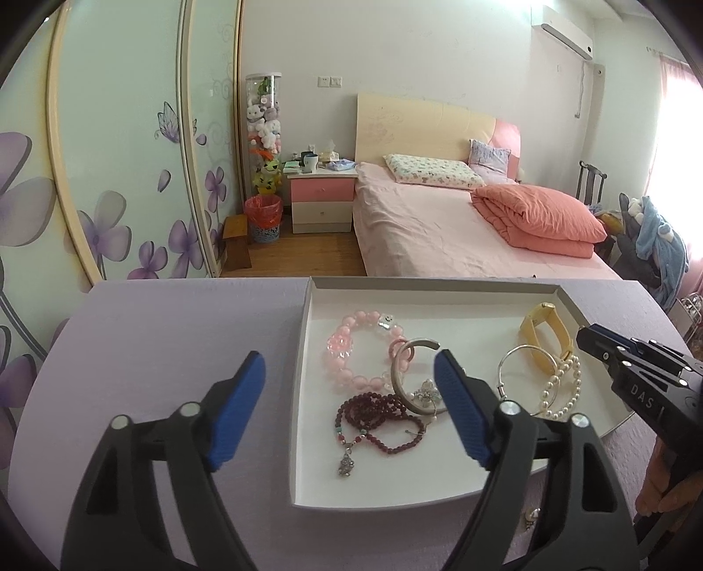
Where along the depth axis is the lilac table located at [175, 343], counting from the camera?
22.6 centimetres

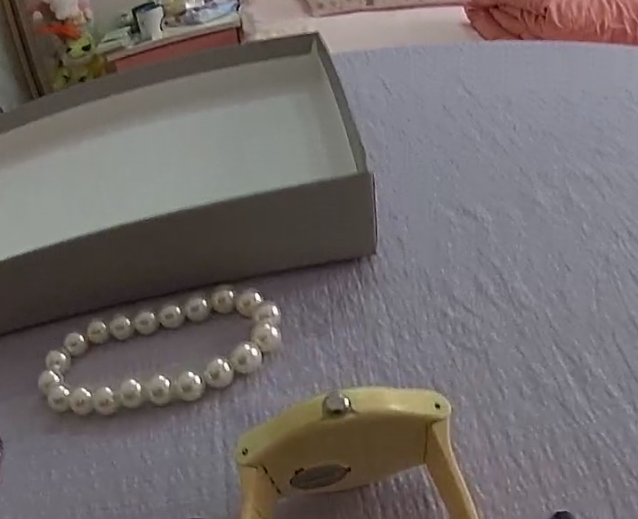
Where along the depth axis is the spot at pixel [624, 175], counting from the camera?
23.5 centimetres

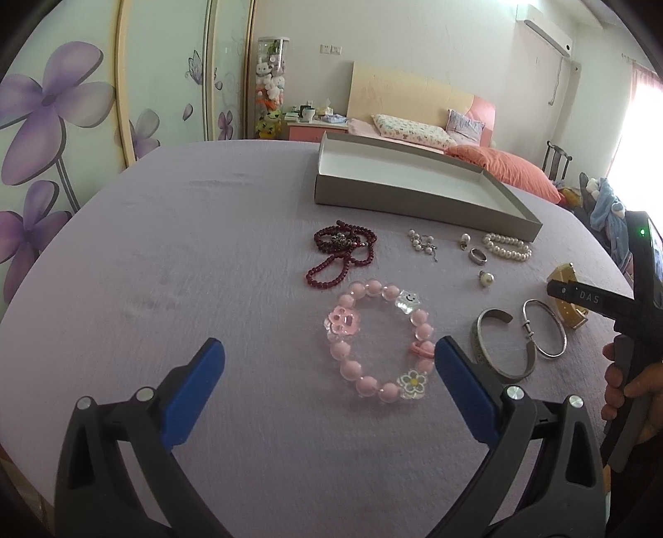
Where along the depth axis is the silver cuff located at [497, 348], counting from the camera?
16.2 centimetres

